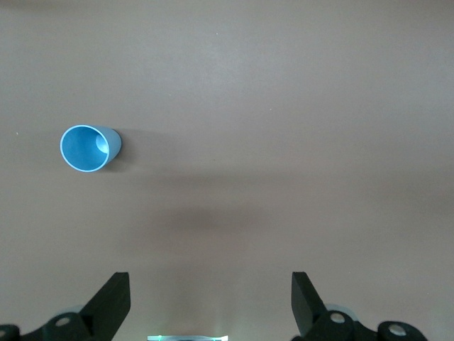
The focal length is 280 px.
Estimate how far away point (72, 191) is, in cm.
57.4
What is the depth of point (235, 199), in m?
0.600
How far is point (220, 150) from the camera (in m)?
0.570
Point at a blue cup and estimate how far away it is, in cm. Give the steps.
Pixel: (89, 148)
Edges: (59, 148), (120, 148)
Apparent size = 120 − 59 = 61 px
Physical size ≈ 10.7 cm
Depth = focal length × physical size ÷ apparent size = 280 × 10.7 ÷ 61 = 49.1 cm
